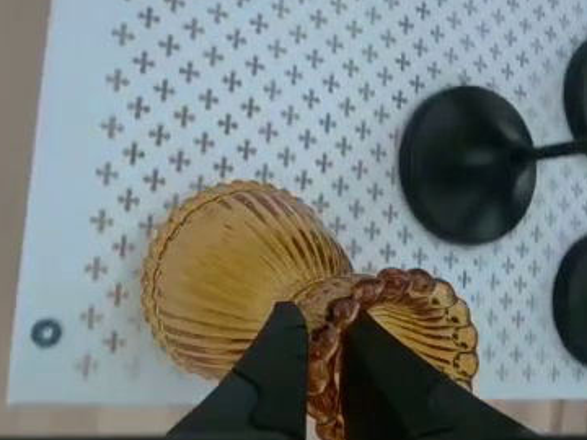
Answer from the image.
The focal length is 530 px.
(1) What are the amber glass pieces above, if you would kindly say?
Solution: A white surface with cross-shaped marks
(2) Is the spot at (380, 406) further back in the scene than the amber candle holder at (237, 295)?
Solution: No.
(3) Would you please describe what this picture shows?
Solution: A dark gripper is at a scalloped amber glass piece, with another amber glass piece beside it and round black objects to the right, over a white panel covered in small grey crosses.
(4) Which is nearer to the camera, would you say: the spot at (524, 209) or the spot at (30, 316)?
Solution: spot at (30, 316)
(5) How much distance separates the camera from the spot at (286, 25)? Report lengths in mm. Digits only.
Solution: 201
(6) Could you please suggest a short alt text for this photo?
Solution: Amber ribbed glass pieces and round black objects on a white surface patterned with small grey crosses.
(7) Can you measure the amber candle holder at (237, 295) to the spot at (380, 406)? Report lengths in mm. Digits only.
Solution: 81
